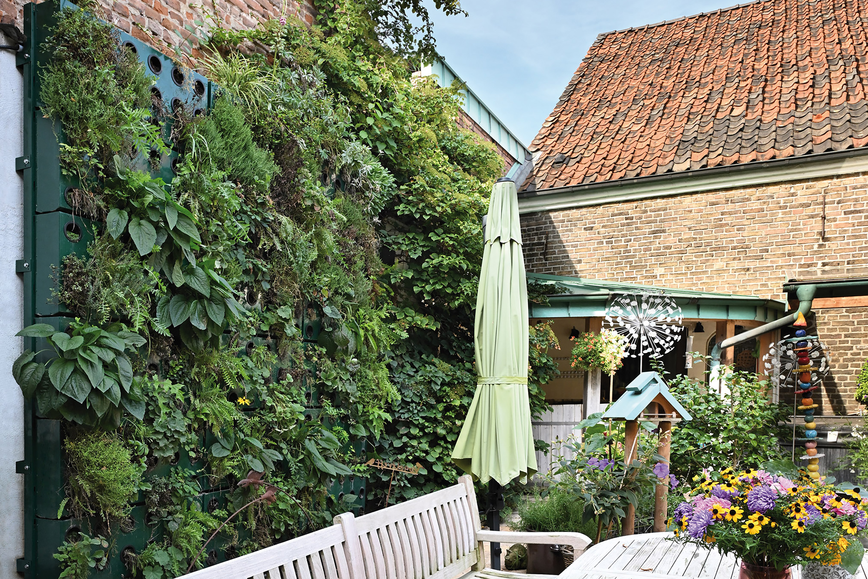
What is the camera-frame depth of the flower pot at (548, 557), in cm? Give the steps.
Edge pixels: (527, 566), (565, 566)
Physical size parallel to the image plane ≈ 28.2 cm
Apparent size = 565 − 527 = 38 px
Focal length ≈ 650 px
Depth = focal length × physical size / apparent size = 650 × 28.2 / 38 = 482.4 cm
